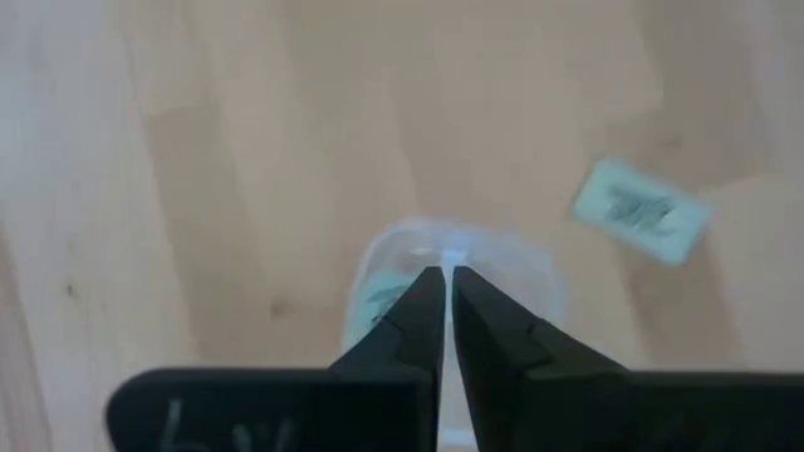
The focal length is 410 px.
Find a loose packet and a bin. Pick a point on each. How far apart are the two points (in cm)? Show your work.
Loose packet: at (641, 210), depth ≈ 22.0 cm
Bin: at (496, 270), depth ≈ 22.1 cm
Gap across the image ≈ 8.5 cm
Depth gap = 22.1 − 22.0 = 0.1 cm
Total distance = √(gap across the image² + depth gap²) = √(8.5² + 0.1²) = 8.5 cm
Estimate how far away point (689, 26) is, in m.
0.225
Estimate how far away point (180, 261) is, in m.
0.227
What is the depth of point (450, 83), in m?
0.227
